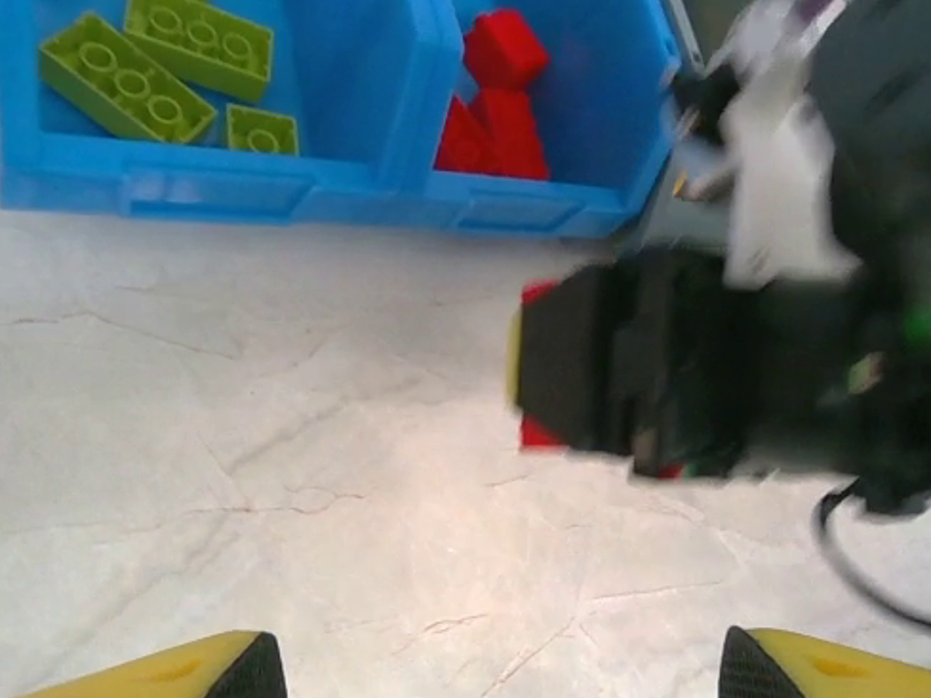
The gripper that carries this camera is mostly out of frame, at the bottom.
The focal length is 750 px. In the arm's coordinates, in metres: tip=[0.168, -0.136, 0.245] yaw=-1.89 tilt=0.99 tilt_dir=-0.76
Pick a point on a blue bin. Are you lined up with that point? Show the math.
Blue bin: at (368, 8)
Where the gripper would land if lowered straight down: (154, 695)
Offset right in the picture ≈ 0.027 m
Offset up in the picture ≈ 0.275 m
Picture right, in the arm's axes = (cos(yaw), sin(yaw)) = (cos(-1.89), sin(-1.89)) = (-0.314, -0.949)
Picture up, in the arm's axes = (-sin(yaw), cos(yaw)) = (0.949, -0.314)
Move = offset right · picture right + offset up · picture up = 0.027 · (-0.314, -0.949) + 0.275 · (0.949, -0.314) = (0.252, -0.112) m
Target = tip + move = (0.168, -0.136) + (0.252, -0.112) = (0.420, -0.248) m
Length of the move = √(0.252² + (-0.112)²) = 0.276 m
Lined up (within 0.02 m)? 0.276 ≥ 0.02, so no
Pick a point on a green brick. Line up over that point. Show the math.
Green brick: at (94, 65)
Where the gripper would land if lowered straight down: (154, 695)
Offset right in the picture ≈ -0.068 m
Offset up in the picture ≈ 0.248 m
Picture right, in the arm's axes = (cos(yaw), sin(yaw)) = (cos(-1.89), sin(-1.89)) = (-0.314, -0.949)
Picture up, in the arm's axes = (-sin(yaw), cos(yaw)) = (0.949, -0.314)
Move = offset right · picture right + offset up · picture up = -0.068 · (-0.314, -0.949) + 0.248 · (0.949, -0.314) = (0.257, -0.013) m
Target = tip + move = (0.168, -0.136) + (0.257, -0.013) = (0.425, -0.149) m
Length of the move = √(0.257² + (-0.013)²) = 0.257 m
Lined up already (within 0.02 m)? 0.257 ≥ 0.02, so no
